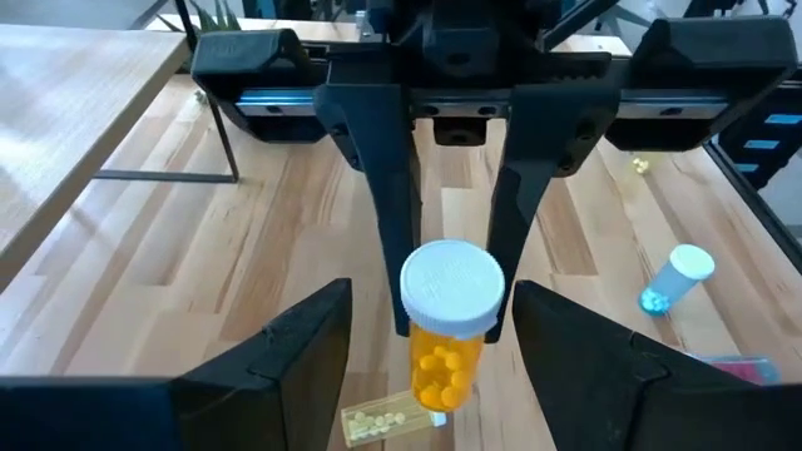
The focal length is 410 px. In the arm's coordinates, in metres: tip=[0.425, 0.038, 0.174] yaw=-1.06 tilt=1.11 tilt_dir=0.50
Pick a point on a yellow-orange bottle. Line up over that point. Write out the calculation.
Yellow-orange bottle: pixel (453, 276)
Spot straight below the gripper: (441, 299)
Error right in the picture ≈ 0.002 m
Error up in the picture ≈ -0.001 m
Picture right, in the arm's axes = (cos(yaw), sin(yaw)) = (cos(-1.06), sin(-1.06)) = (0.489, -0.872)
Picture up, in the arm's axes = (-sin(yaw), cos(yaw)) = (0.872, 0.489)
Move = error right × picture right + error up × picture up = 0.002 × (0.489, -0.872) + (-0.001) × (0.872, 0.489) = (0.000, -0.002) m
Goal = tip + move = (0.425, 0.038) + (0.000, -0.002) = (0.425, 0.036) m
Length of the move = √(0.000² + (-0.002)²) = 0.002 m
Lined up to begin with (within 0.02 m)? 0.002 < 0.02, so yes
